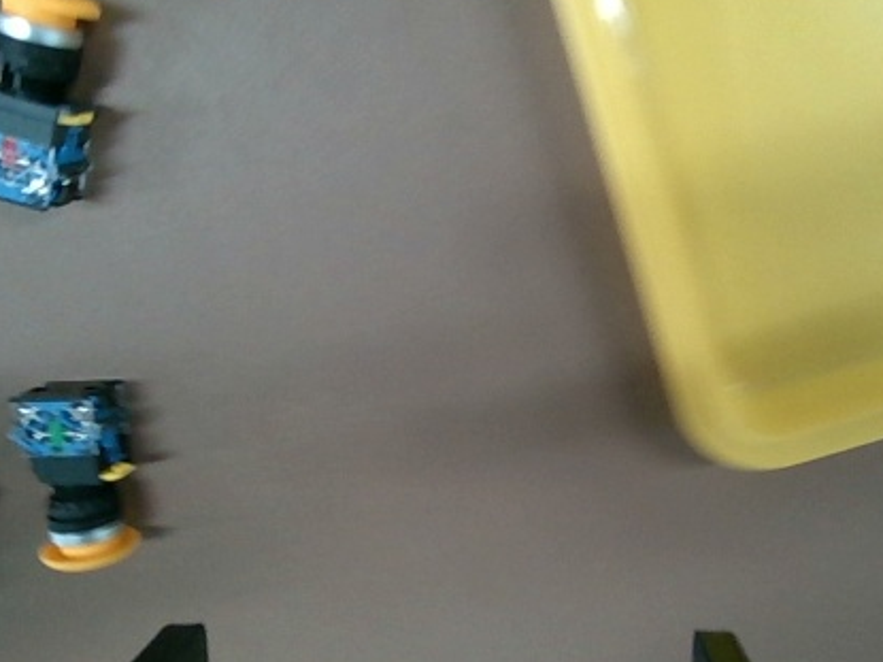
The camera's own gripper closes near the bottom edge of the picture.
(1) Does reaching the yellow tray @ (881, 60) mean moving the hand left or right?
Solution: right
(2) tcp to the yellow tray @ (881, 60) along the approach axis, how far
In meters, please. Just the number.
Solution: 0.169
